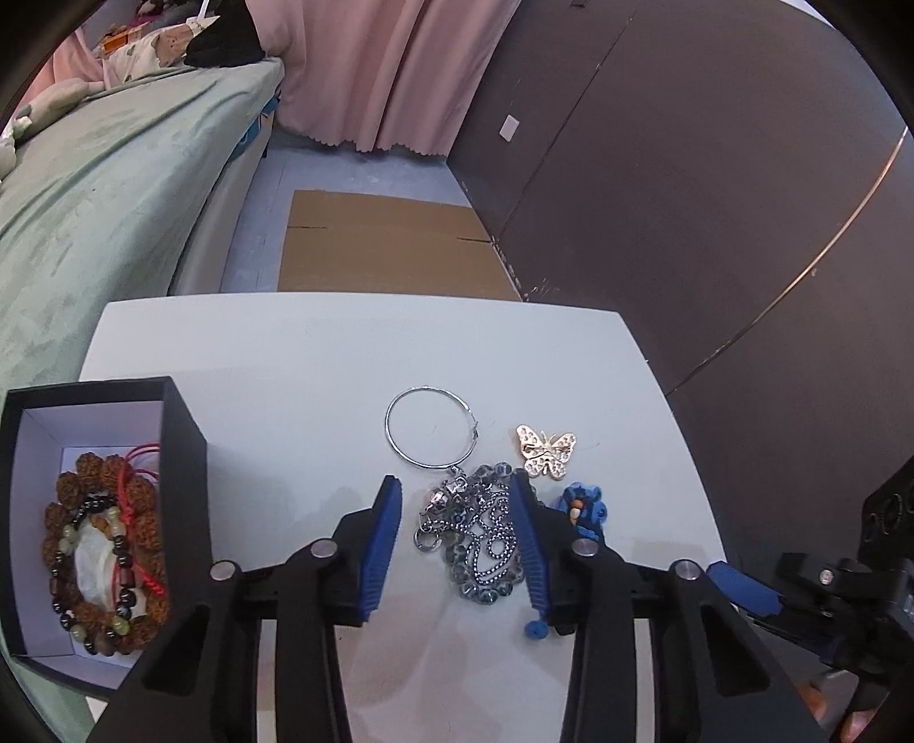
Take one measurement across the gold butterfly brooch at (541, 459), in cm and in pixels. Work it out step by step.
True size ≈ 2.4 cm
Opposite edges: (539, 475), (546, 436)
Apparent size = sqrt((546 - 539)^2 + (475 - 436)^2) = 40 px
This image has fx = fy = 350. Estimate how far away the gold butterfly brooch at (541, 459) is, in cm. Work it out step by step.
Depth = focal length * true size / apparent size = 350 * 2.4 / 40 = 21.0 cm
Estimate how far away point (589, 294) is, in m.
0.779
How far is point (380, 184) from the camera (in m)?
1.140
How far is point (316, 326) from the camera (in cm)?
19.7
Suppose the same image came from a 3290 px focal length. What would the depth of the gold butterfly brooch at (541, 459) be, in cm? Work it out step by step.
Depth = focal length * true size / apparent size = 3290 * 2.4 / 40 = 197.4 cm
